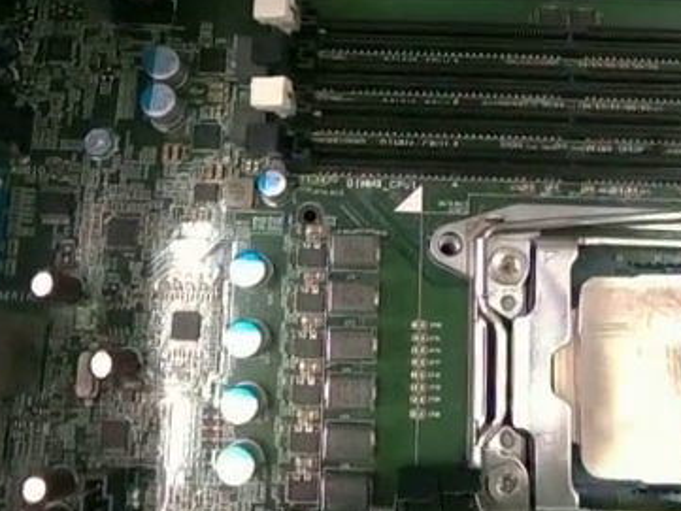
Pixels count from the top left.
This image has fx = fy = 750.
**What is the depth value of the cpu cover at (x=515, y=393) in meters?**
0.160 m

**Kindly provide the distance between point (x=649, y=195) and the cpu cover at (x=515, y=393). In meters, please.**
0.055 m

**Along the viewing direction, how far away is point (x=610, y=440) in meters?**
0.156 m

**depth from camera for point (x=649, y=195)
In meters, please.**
0.168 m

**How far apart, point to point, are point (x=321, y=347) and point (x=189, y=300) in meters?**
0.032 m

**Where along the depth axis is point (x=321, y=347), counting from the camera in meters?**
0.168 m

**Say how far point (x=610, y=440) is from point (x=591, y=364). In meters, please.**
0.016 m

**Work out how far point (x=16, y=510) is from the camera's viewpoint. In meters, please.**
0.165 m

